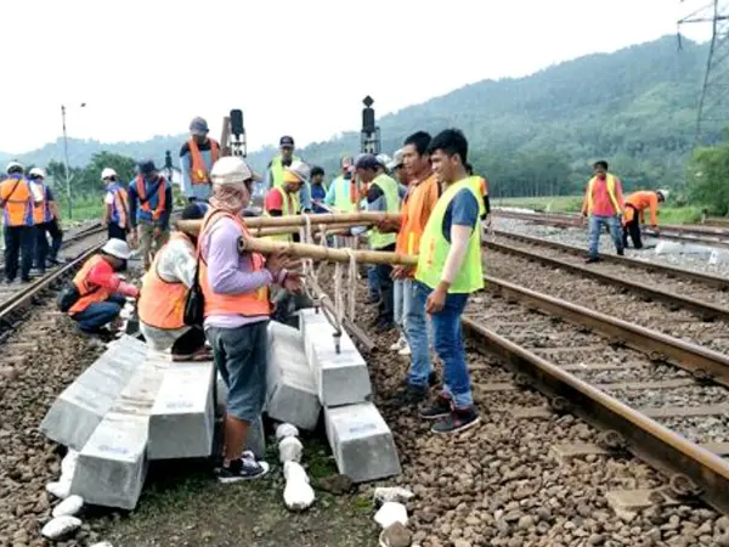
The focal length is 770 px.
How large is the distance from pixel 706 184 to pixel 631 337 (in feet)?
71.0

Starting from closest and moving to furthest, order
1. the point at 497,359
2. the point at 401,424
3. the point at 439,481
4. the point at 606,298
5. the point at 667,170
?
the point at 439,481 → the point at 401,424 → the point at 497,359 → the point at 606,298 → the point at 667,170

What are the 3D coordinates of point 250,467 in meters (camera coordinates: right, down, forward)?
(-0.65, 1.11, 4.37)

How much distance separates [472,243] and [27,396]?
363 cm

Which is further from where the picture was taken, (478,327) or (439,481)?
(478,327)

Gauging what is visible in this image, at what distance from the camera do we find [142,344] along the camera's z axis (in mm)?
6291

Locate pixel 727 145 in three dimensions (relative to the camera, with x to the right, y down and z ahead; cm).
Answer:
(1215, -430, 2645)

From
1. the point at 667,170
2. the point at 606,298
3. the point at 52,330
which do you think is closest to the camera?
the point at 52,330

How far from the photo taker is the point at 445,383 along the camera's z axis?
204 inches

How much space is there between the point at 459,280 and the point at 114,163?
52682mm

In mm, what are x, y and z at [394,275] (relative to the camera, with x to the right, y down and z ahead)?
(218, 13, 5675)

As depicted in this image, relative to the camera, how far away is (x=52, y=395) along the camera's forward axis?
232 inches

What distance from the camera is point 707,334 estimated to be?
747 centimetres

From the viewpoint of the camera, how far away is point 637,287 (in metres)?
9.68

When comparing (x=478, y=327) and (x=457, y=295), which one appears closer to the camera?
(x=457, y=295)

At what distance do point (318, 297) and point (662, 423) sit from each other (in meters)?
2.27

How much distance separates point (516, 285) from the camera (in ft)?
35.6

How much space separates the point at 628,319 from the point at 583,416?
3.74 m

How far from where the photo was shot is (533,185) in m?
78.4

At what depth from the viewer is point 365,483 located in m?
4.21

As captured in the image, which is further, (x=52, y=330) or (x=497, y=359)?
(x=52, y=330)

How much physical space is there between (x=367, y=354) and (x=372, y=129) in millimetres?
10178

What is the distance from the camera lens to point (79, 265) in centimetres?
1395
